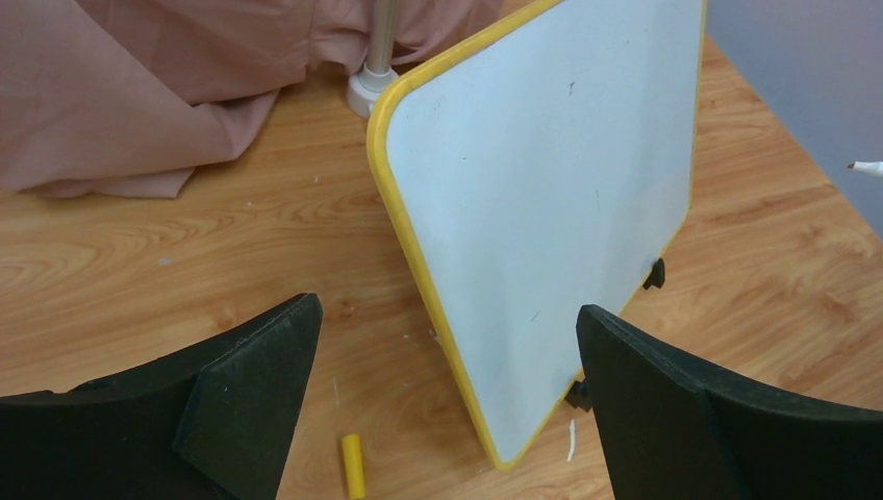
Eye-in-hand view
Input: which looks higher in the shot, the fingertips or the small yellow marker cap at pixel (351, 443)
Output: In the shot, the fingertips appear higher than the small yellow marker cap at pixel (351, 443).
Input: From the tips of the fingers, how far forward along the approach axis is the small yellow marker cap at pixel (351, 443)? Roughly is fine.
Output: Looks like 2 centimetres.
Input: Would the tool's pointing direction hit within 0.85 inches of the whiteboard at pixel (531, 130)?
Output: No
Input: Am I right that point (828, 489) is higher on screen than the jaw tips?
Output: No.
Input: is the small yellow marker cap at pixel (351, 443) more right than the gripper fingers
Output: No
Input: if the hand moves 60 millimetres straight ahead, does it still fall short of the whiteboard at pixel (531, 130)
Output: Yes
